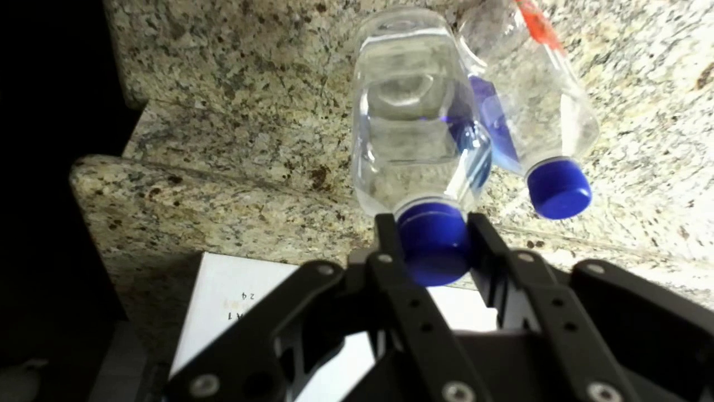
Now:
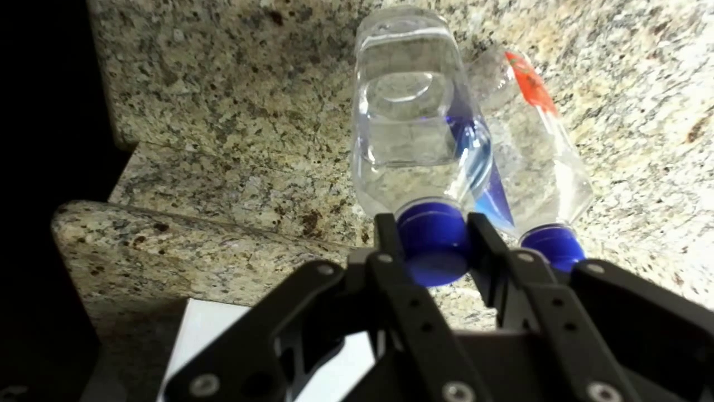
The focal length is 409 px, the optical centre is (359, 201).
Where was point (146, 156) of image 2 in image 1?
[156, 113]
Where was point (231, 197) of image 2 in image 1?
[241, 152]
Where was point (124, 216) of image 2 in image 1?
[139, 169]
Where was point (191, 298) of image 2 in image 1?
[205, 252]
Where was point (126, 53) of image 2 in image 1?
[134, 6]
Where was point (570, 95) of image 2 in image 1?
[578, 40]
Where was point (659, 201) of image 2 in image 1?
[666, 152]
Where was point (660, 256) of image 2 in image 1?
[666, 210]
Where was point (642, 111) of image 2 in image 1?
[651, 57]
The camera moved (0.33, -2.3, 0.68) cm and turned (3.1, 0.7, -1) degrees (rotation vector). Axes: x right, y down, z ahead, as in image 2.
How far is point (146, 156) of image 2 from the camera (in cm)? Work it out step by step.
Same point in image 1: (156, 113)
Lens distortion: small
Without the rotation = (156, 113) rotated by (-3.1, -0.7, 1) degrees = (153, 132)
Shift in y = 132 − 156 = -24 px
Pixels from centre = 132 − 201 = -69 px
Depth = (focal length × move down − pixels from centre × move ahead) ÷ shift = (409 × (-2.3) − (-69) × 0.68) ÷ (-24) = (-940.7 − (-46.92)) ÷ (-24) = -893.78 ÷ (-24) = 37.2 cm
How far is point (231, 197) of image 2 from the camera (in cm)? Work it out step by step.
Same point in image 1: (241, 152)
Lens distortion: small
Without the rotation = (241, 152) rotated by (-3.1, -0.7, 1) degrees = (237, 172)
Shift in y = 172 − 197 = -25 px
Pixels from centre = 172 − 201 = -29 px
Depth = (focal length × move down − pixels from centre × move ahead) ÷ shift = (409 × (-2.3) − (-29) × 0.68) ÷ (-25) = (-940.7 − (-19.72)) ÷ (-25) = -920.98 ÷ (-25) = 36.8 cm
